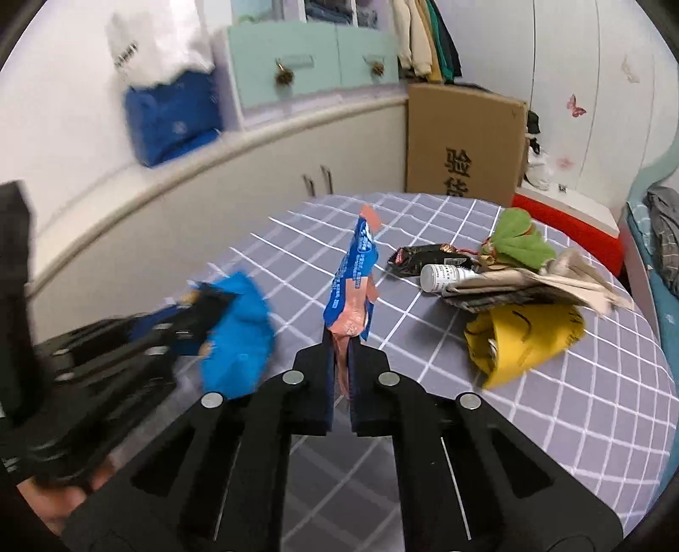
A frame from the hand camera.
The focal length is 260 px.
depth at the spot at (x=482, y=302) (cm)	13.8
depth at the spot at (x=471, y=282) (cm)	12.5
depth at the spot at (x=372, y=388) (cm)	7.7
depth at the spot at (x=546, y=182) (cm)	100.5
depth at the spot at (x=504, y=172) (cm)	76.5
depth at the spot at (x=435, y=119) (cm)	81.1
